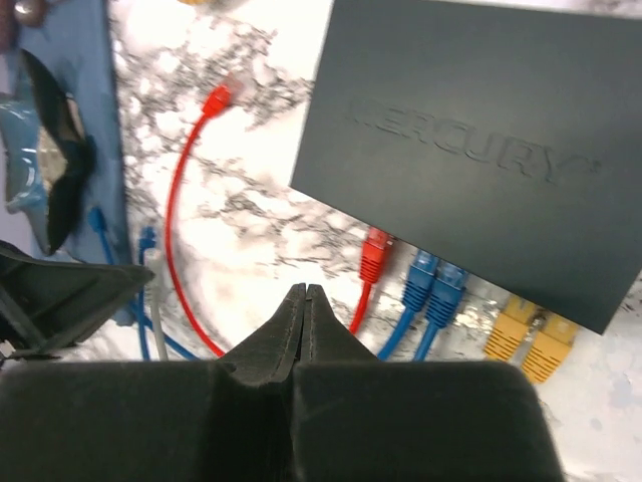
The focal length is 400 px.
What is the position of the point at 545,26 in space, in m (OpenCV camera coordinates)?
(0.077, -0.075, 0.136)

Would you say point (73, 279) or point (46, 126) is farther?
point (46, 126)

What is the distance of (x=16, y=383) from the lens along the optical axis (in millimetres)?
33

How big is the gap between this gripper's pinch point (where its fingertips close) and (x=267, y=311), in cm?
14.0

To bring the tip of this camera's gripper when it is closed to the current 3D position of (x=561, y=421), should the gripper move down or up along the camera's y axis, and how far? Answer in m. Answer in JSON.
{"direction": "down", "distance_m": 0.059}

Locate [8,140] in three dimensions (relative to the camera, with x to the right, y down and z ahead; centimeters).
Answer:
(-37.7, -12.3, 46.5)

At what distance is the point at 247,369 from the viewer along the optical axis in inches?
2.93

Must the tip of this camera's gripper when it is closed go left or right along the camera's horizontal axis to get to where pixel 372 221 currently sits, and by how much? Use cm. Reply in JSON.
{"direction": "right", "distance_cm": 2.9}

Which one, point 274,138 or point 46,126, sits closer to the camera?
point 274,138

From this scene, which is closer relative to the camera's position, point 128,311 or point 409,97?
point 409,97

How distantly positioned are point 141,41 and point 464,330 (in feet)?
1.128

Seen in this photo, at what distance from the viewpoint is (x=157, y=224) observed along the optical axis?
0.357 m

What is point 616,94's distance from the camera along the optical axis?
0.126 meters

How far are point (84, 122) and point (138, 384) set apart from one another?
0.459 m

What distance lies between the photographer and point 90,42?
0.371m

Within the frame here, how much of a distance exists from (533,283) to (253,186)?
0.187 meters

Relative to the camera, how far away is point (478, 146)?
155 millimetres

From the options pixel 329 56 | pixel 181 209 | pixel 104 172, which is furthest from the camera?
pixel 104 172

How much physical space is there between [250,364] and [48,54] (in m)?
0.520

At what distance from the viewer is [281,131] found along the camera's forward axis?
251mm

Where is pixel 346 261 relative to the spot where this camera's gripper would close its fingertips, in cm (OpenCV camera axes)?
(1.9, -0.9, 8.4)

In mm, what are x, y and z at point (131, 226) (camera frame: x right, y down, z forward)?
(-190, -16, 388)

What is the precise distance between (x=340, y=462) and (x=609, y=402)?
0.598 feet

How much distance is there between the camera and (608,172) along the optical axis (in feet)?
0.427

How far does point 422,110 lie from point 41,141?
0.409 metres

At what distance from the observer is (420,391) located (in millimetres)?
33

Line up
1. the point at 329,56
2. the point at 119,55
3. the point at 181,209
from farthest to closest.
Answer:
the point at 119,55, the point at 181,209, the point at 329,56
